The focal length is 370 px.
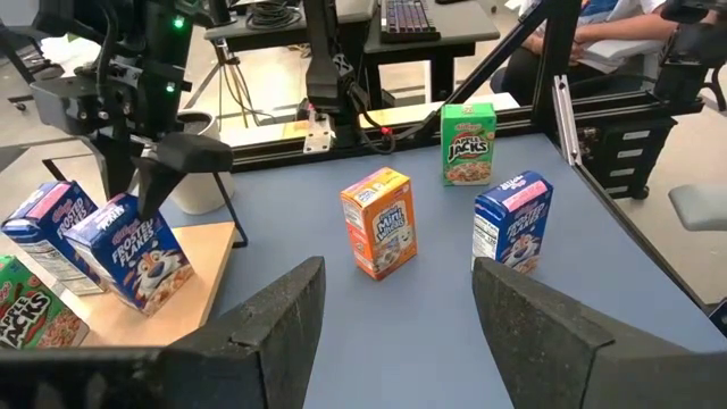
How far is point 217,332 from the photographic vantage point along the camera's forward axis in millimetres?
62

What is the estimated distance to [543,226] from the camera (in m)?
0.41

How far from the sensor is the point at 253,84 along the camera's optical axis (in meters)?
3.11

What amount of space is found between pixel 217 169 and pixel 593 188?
1.687 feet

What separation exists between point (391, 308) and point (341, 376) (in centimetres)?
9.5

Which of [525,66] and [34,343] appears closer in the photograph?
[34,343]

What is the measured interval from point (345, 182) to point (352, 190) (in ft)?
0.71

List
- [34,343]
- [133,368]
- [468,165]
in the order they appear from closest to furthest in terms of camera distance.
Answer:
[133,368], [34,343], [468,165]

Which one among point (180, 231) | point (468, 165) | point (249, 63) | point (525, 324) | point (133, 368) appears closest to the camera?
point (133, 368)

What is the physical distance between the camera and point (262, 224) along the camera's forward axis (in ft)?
1.87

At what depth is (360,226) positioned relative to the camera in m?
0.41

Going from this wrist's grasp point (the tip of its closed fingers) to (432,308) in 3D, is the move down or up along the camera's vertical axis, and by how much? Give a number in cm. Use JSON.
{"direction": "down", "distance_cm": 9.6}

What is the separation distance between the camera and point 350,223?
1.413ft

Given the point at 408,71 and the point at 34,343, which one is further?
the point at 408,71

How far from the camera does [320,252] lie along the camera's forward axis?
0.51 meters

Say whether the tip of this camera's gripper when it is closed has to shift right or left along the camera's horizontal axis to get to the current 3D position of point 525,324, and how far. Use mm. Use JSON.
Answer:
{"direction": "right", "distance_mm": 23}

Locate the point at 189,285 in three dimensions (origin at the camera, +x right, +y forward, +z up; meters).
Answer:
(-0.212, 0.437, -0.093)

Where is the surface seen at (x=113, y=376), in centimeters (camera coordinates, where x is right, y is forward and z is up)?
(-2.5, 3.6, -1.6)

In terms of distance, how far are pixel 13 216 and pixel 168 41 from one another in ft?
0.79

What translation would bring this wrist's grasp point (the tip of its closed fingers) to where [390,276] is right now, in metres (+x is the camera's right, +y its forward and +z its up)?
(0.020, 0.356, -0.068)

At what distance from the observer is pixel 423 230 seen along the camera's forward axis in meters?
0.52

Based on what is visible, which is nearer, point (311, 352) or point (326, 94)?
point (311, 352)

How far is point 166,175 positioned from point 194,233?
168mm

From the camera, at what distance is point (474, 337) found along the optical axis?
15.34 inches

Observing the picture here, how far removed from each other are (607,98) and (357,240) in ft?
1.93

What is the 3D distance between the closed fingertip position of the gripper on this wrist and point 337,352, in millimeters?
320

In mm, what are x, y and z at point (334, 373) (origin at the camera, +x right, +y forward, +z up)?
(-33, 379, -171)
